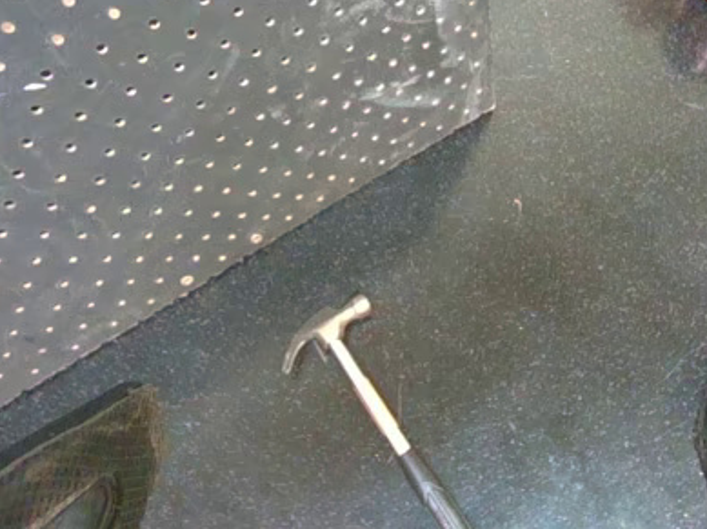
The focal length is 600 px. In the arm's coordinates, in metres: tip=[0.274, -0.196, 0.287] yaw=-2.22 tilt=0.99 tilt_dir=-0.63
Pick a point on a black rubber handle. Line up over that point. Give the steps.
Black rubber handle: pixel (435, 495)
Spot straight below the gripper: (441, 486)
Gap right in the image ≈ -0.003 m
Gap up in the image ≈ -0.005 m
Image right, in the arm's axes = (cos(yaw), sin(yaw)) = (cos(-2.22), sin(-2.22)) = (-0.605, -0.797)
Image up, in the arm's axes = (-sin(yaw), cos(yaw)) = (0.797, -0.605)
Move = gap right · image right + gap up · image up = -0.003 · (-0.605, -0.797) + (-0.005) · (0.797, -0.605) = (-0.002, 0.005) m
New position = tip + move = (0.274, -0.196) + (-0.002, 0.005) = (0.272, -0.191) m
Distance to move = √((-0.002)² + 0.005²) = 0.005 m
Lined up already (within 0.02 m)? 0.005 < 0.02, so yes
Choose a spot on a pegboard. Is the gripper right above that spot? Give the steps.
Pegboard: pixel (164, 49)
Spot straight below the gripper: (441, 486)
Gap right in the image ≈ -0.135 m
Gap up in the image ≈ 0.179 m
Image right, in the arm's axes = (cos(yaw), sin(yaw)) = (cos(-2.22), sin(-2.22)) = (-0.605, -0.797)
Image up, in the arm's axes = (-sin(yaw), cos(yaw)) = (0.797, -0.605)
Move = gap right · image right + gap up · image up = -0.135 · (-0.605, -0.797) + 0.179 · (0.797, -0.605) = (0.224, -0.001) m
New position = tip + move = (0.274, -0.196) + (0.224, -0.001) = (0.498, -0.197) m
Distance to move = √(0.224² + (-0.001)²) = 0.224 m
Lined up (within 0.02 m)? 0.224 ≥ 0.02, so no
